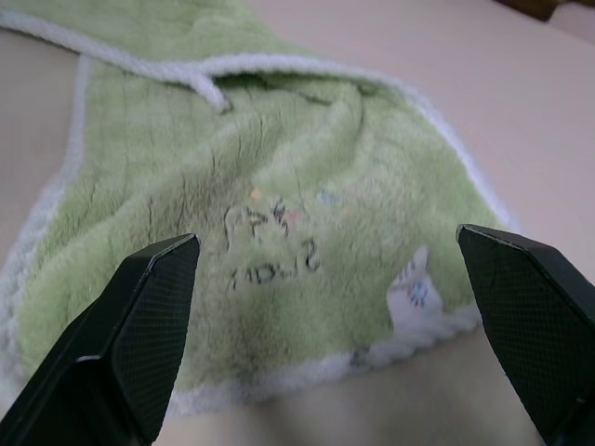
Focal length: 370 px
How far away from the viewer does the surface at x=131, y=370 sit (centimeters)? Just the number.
6
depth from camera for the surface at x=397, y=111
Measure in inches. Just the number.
9
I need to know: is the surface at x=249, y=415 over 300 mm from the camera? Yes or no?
No.
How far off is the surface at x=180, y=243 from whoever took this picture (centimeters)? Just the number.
9
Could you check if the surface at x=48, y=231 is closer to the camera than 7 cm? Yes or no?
No.
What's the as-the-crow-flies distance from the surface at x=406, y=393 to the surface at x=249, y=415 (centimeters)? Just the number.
5
